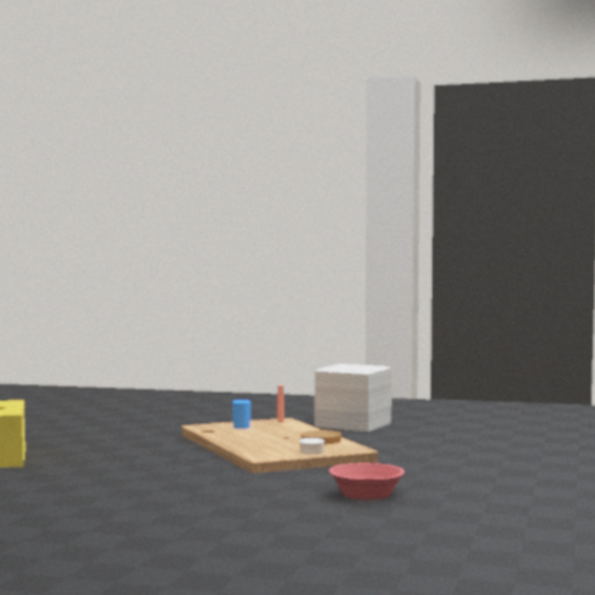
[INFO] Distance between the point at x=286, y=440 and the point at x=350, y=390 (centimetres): 11.6 centimeters
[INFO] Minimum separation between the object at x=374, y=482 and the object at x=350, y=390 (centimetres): 21.8 centimeters
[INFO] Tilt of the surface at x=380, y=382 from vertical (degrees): 0°
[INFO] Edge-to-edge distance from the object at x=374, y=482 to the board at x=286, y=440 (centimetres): 7.0 centimeters
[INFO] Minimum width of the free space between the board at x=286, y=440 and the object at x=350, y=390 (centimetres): 2.0 centimeters
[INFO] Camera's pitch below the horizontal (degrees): 3°
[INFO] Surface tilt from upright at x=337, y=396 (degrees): 0°
